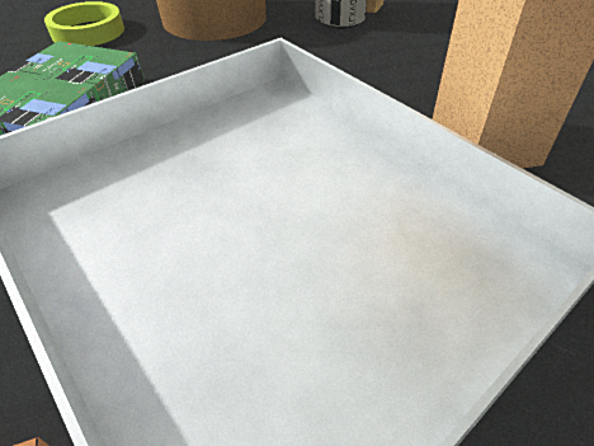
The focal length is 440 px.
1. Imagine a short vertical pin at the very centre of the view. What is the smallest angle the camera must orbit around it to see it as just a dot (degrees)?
Roughly 43°
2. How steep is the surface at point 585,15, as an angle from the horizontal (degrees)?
Roughly 90°
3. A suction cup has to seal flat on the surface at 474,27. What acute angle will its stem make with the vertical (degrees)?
Roughly 90°
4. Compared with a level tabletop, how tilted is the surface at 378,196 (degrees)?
Roughly 0°
